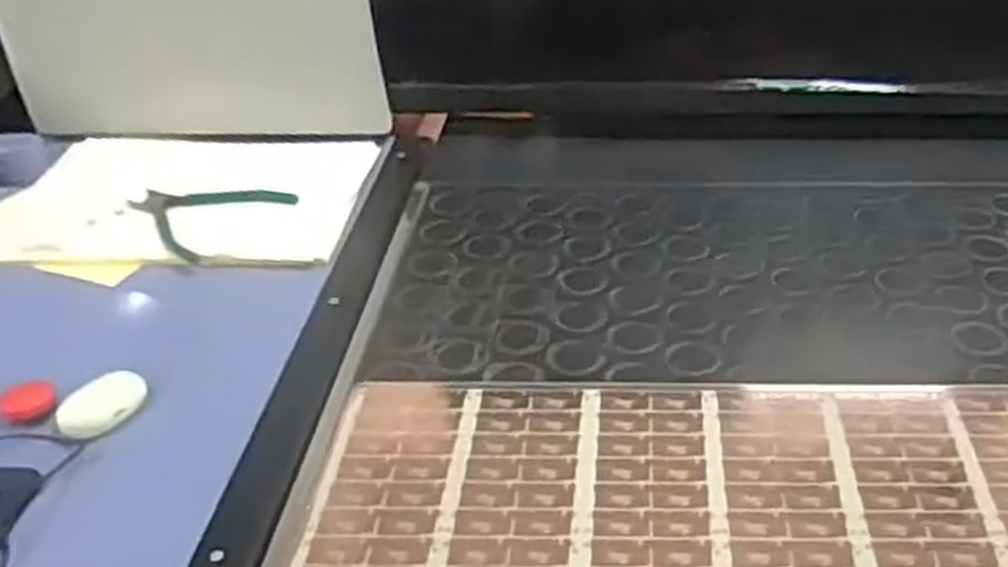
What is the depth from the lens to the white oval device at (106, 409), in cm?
69.8
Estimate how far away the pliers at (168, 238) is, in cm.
87.2
